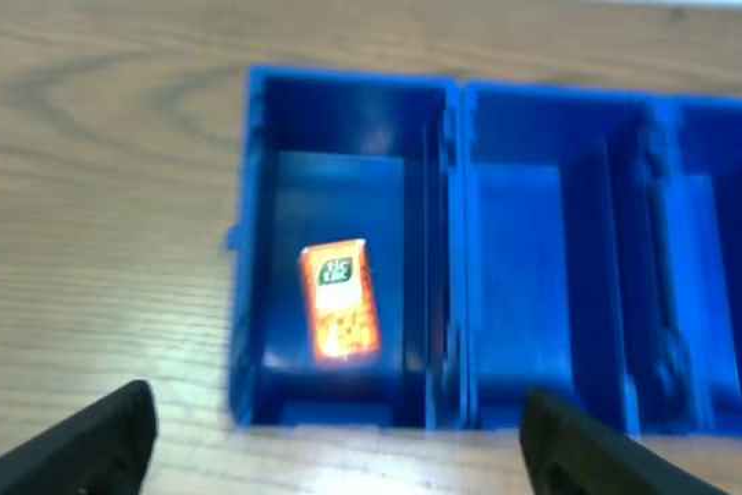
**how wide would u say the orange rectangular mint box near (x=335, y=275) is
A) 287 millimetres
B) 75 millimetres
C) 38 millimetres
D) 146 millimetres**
C) 38 millimetres

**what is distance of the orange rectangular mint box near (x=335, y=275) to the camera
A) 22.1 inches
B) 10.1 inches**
B) 10.1 inches

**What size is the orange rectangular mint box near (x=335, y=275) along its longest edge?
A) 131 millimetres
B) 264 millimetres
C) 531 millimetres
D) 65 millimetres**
D) 65 millimetres

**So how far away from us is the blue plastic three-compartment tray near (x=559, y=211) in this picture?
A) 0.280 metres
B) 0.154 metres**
A) 0.280 metres

